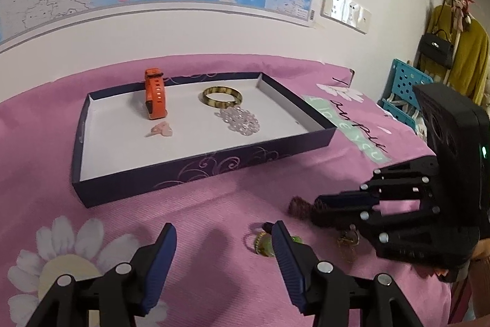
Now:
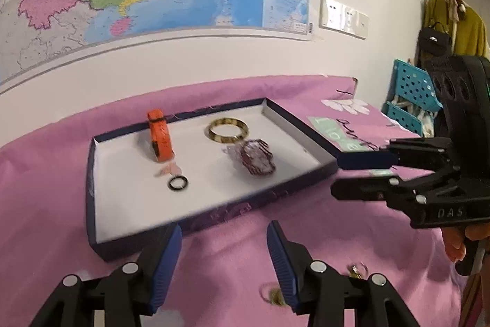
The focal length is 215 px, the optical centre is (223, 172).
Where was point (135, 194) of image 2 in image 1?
[125, 146]
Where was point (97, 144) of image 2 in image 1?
[92, 101]
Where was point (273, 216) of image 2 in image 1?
[262, 176]
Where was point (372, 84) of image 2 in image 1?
[368, 78]
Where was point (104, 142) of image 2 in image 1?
[99, 100]
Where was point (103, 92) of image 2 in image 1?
[103, 55]
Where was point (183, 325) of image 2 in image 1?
hidden
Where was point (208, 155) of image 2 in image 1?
[200, 116]
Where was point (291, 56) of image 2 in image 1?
[291, 39]
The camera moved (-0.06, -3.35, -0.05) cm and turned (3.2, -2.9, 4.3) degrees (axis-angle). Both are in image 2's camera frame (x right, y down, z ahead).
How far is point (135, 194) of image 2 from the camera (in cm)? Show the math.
Same point in image 1: (125, 146)
Lens distortion: too large to triangulate
Estimated depth: about 22.6 cm
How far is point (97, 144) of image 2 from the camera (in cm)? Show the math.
Same point in image 1: (92, 101)
Lens distortion: too large to triangulate
Estimated depth: about 27.2 cm
